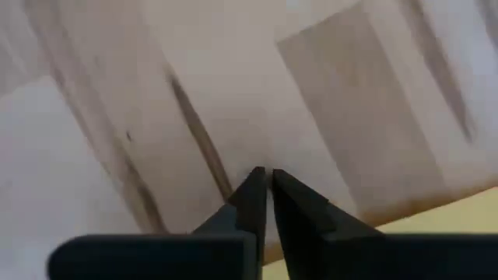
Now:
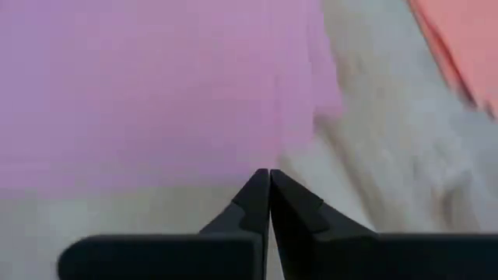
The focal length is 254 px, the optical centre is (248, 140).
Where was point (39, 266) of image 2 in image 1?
[111, 34]
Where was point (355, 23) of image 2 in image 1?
out of view
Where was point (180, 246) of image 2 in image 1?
on the gripper
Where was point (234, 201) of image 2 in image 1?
on the gripper
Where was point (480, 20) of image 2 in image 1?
out of view
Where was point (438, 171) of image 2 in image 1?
out of view
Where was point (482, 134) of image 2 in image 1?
out of view
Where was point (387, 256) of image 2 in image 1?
on the gripper
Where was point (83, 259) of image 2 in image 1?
on the gripper
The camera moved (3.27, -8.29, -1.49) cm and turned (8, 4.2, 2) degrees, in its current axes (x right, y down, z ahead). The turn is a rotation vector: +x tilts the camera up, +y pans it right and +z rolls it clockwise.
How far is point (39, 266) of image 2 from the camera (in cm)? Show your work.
Match in image 1: (111, 34)
Lens distortion: small
With the camera's turn undone = (111, 34) rotated by (-8, -4.2, -2) degrees = (90, 75)
Parallax in y = 75 - 266 = -191 px
Pixels from centre = 75 - 140 = -65 px
Depth = (focal length · move down - pixels from centre · move ahead) / parallax = (254 · (-8.29) - (-65) · (-1.49)) / (-191) = (-2105.66 - 96.85) / (-191) = -2202.51 / (-191) = 11.5 cm
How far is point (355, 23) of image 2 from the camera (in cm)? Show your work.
Match in image 1: out of view, so can't triangulate
Estimated depth ≈ 15.4 cm
